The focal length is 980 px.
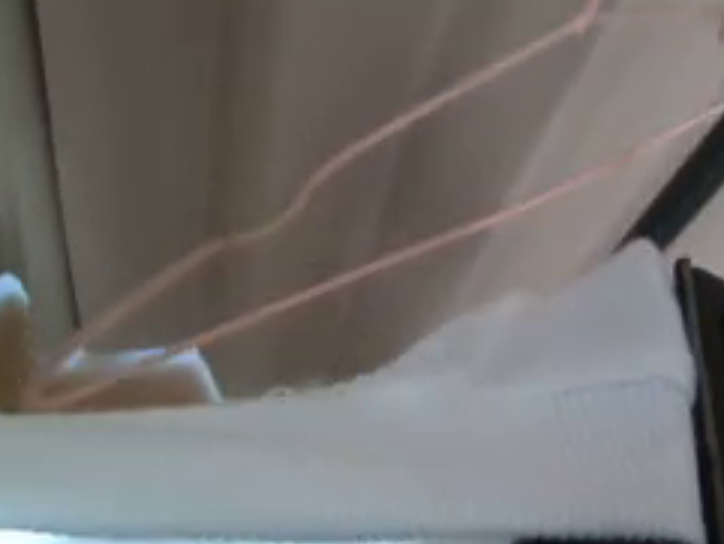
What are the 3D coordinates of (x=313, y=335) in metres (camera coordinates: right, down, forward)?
(-0.054, 0.082, 1.308)

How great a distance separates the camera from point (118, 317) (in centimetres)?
135.3

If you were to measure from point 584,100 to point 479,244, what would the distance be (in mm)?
233

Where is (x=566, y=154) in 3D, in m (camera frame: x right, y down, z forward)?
(0.168, -0.097, 0.800)

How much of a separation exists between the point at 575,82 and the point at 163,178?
0.511 m

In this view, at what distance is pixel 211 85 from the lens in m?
0.965

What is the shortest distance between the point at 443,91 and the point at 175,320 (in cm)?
65.0

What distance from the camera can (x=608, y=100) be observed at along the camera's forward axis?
2.433 ft

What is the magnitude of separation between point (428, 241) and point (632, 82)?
335mm

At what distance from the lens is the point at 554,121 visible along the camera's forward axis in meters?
0.760

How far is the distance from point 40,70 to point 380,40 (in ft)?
0.979

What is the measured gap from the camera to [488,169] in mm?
859

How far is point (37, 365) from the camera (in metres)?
1.436

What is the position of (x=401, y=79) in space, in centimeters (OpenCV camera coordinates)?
(3.7, -16.2, 86.1)

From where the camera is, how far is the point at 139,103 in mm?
973

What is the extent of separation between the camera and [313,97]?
86.9cm

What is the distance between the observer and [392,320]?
3.894 ft

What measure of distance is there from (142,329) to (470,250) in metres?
0.590

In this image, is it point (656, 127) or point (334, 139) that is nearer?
point (656, 127)
